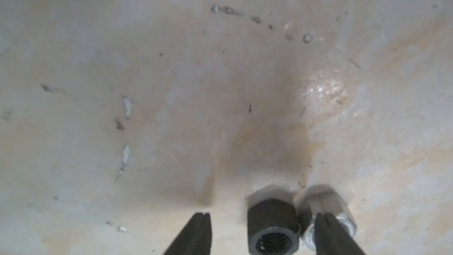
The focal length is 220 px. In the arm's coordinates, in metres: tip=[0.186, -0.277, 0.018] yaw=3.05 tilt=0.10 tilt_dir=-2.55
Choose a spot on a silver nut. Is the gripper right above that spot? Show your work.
Silver nut: pixel (333, 203)
Spot straight below the gripper: (256, 219)
Gap right in the picture ~ 0.035 m
Gap up in the picture ~ 0.003 m
Picture right, in the arm's axes = (cos(yaw), sin(yaw)) = (cos(3.05), sin(3.05)) = (-0.996, 0.091)
Picture up, in the arm's axes = (-sin(yaw), cos(yaw)) = (-0.091, -0.996)
Move = gap right * picture right + gap up * picture up = 0.035 * (-0.996, 0.091) + 0.003 * (-0.091, -0.996) = (-0.035, 0.000) m
Goal = tip + move = (0.186, -0.277) + (-0.035, 0.000) = (0.151, -0.277) m
Length of the move = sqrt((-0.035)**2 + 0.000**2) = 0.035 m
Lined up (within 0.02 m)? 0.035 >= 0.02, so no
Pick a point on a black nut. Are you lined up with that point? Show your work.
Black nut: pixel (273, 234)
Spot straight below the gripper: (256, 219)
Gap right in the picture ~ 0.008 m
Gap up in the picture ~ -0.009 m
Picture right, in the arm's axes = (cos(yaw), sin(yaw)) = (cos(3.05), sin(3.05)) = (-0.996, 0.091)
Picture up, in the arm's axes = (-sin(yaw), cos(yaw)) = (-0.091, -0.996)
Move = gap right * picture right + gap up * picture up = 0.008 * (-0.996, 0.091) + (-0.009) * (-0.091, -0.996) = (-0.007, 0.010) m
Goal = tip + move = (0.186, -0.277) + (-0.007, 0.010) = (0.179, -0.267) m
Length of the move = sqrt((-0.007)**2 + 0.010**2) = 0.012 m
Lined up (within 0.02 m)? 0.012 < 0.02, so yes
